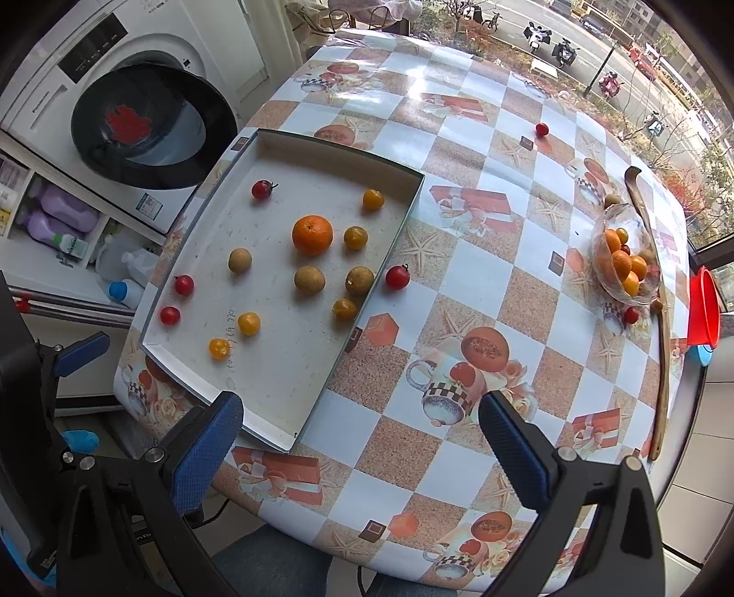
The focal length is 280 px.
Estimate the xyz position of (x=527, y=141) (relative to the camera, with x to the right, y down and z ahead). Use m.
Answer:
(0.232, -0.238, 0.285)

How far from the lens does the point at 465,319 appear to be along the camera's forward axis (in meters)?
0.260

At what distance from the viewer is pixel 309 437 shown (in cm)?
25.3

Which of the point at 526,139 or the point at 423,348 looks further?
the point at 526,139

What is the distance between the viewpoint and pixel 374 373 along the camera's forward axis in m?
0.259

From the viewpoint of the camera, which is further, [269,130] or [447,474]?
[269,130]

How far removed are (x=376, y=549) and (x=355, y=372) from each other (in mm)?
200

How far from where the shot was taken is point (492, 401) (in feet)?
0.318

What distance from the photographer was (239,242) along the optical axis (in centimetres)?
28.3

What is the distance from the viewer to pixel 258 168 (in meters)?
0.299

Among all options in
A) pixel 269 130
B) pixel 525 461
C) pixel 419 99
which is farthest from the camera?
pixel 419 99

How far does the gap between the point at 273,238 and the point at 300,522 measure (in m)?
0.303

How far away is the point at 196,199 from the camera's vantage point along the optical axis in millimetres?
305

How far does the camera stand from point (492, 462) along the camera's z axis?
23.6 cm

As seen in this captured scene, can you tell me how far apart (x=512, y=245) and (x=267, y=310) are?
0.873 feet

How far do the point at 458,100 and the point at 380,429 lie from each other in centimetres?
43.5

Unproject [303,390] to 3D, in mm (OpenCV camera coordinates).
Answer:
(-54, 73, 258)
